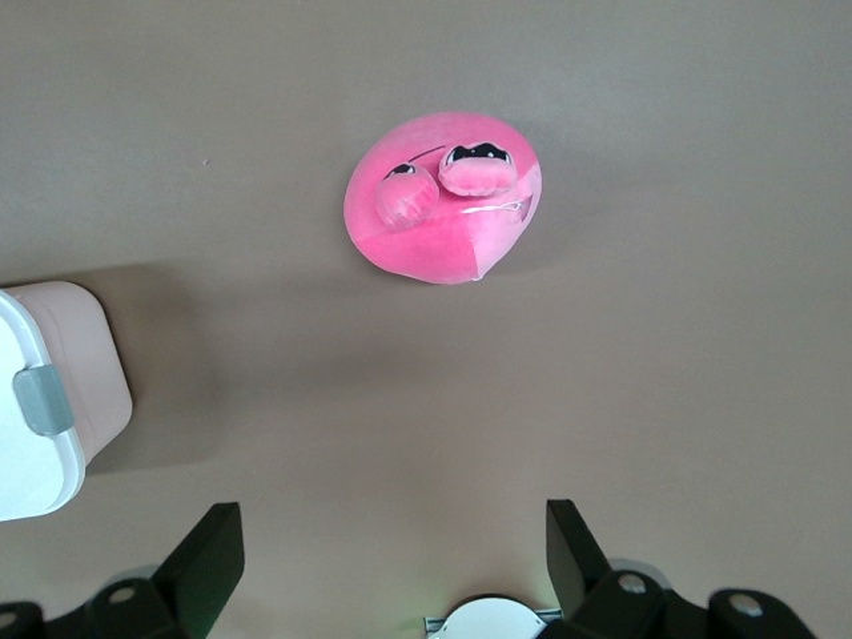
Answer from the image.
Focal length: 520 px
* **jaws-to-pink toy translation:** Right: 2.5 cm, up: 13.1 cm, forward: 24.7 cm.
